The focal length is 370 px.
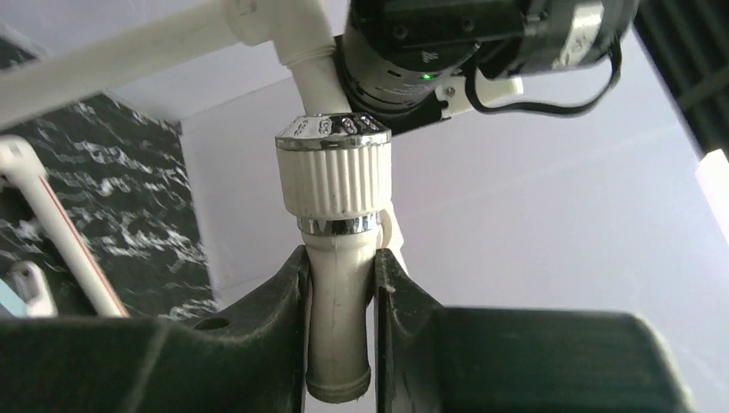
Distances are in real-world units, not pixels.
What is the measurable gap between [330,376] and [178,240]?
0.66 metres

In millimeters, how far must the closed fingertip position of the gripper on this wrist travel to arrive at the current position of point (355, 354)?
42

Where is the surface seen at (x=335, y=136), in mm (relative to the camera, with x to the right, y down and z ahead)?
(-8, -21, 106)

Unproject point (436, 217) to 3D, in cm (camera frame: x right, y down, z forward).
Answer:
(13.9, 1.3, 72.9)

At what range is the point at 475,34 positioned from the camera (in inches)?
5.89

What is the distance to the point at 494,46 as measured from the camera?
0.546 ft

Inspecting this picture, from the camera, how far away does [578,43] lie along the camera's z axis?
164 millimetres

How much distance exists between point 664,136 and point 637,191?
120 mm

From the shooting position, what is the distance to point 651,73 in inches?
28.08

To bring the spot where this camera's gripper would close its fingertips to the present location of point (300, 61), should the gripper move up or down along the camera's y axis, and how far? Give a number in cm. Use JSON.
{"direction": "up", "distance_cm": 10.0}

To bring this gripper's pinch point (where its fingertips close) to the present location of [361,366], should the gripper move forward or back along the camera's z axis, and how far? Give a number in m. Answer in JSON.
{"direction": "back", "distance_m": 0.029}

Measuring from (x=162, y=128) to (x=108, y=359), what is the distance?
2.768 ft

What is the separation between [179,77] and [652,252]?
940 millimetres

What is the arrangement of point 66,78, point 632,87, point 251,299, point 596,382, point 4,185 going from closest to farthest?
point 596,382 → point 251,299 → point 66,78 → point 4,185 → point 632,87

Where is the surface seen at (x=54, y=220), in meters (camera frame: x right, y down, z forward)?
(-0.355, 0.012, 0.421)

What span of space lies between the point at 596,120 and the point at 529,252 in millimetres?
290

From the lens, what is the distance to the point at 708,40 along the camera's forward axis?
178.0 centimetres

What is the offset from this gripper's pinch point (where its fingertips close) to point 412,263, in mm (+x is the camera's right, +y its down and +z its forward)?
(99, 85, 572)

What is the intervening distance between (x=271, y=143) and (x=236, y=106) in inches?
4.89

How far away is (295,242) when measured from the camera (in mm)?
759

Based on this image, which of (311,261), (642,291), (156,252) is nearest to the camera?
(311,261)

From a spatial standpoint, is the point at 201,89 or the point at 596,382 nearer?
the point at 596,382

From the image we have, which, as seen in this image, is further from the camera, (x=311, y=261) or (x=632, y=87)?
(x=632, y=87)

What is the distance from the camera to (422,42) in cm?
14.7

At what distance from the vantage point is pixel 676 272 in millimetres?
651

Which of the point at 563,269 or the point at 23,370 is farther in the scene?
the point at 563,269

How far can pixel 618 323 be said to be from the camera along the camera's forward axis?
0.109 feet
